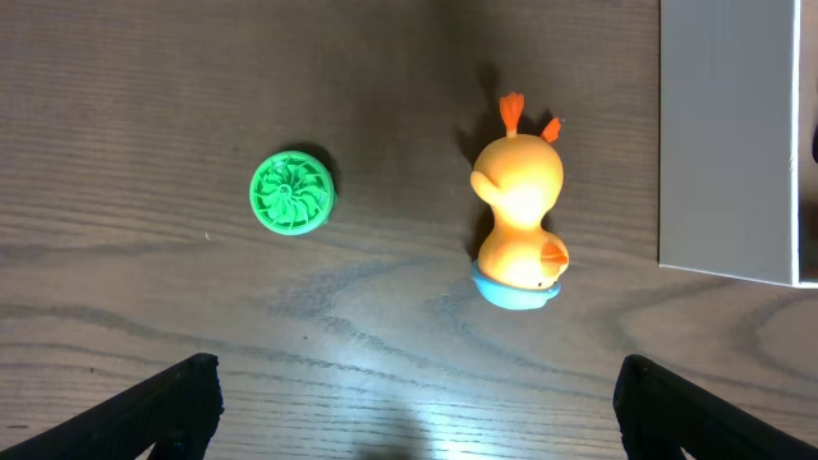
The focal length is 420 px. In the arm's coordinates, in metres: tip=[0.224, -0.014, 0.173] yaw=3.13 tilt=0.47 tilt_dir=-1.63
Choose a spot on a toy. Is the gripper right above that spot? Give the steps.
Toy: at (520, 263)
Spot straight below the gripper: (404, 284)
Error right in the image: about 0.065 m
Error up in the image: about 0.018 m
Image right, in the arm's axes = (cos(yaw), sin(yaw)) = (cos(3.13), sin(3.13)) = (-1.000, 0.012)
Image up, in the arm's axes = (-sin(yaw), cos(yaw)) = (-0.012, -1.000)
Move = error right * image right + error up * image up = 0.065 * (-1.000, 0.012) + 0.018 * (-0.012, -1.000) = (-0.065, -0.017) m
New position = tip + move = (0.224, -0.014) + (-0.065, -0.017) = (0.159, -0.031) m
Distance to move = sqrt((-0.065)^2 + (-0.017)^2) = 0.067 m
Lined up (within 0.02 m)? 0.067 >= 0.02, so no
